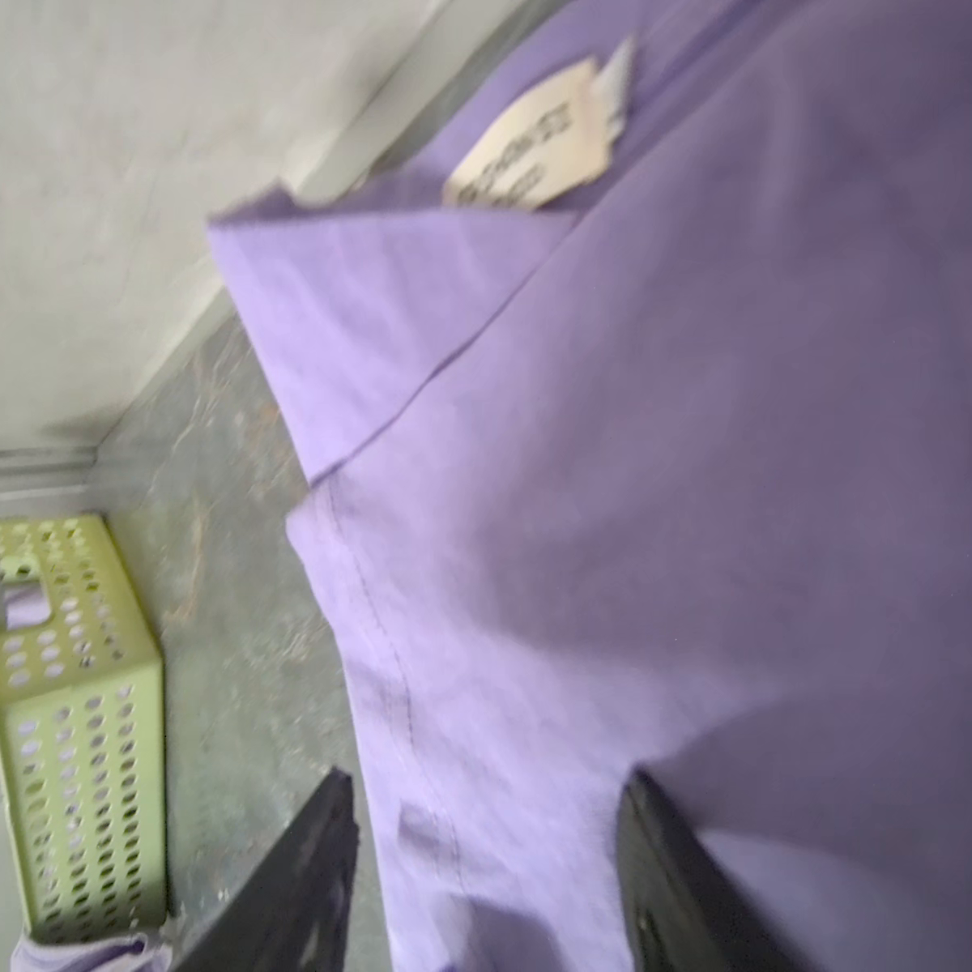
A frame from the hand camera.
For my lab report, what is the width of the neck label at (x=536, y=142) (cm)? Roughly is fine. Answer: around 2 centimeters
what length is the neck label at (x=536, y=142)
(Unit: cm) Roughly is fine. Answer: around 4 centimeters
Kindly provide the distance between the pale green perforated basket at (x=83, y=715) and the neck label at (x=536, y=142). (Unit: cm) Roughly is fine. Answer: around 38 centimeters
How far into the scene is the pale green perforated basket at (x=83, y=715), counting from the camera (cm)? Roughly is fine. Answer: around 32 centimeters
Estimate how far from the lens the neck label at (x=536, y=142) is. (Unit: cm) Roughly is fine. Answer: around 9 centimeters
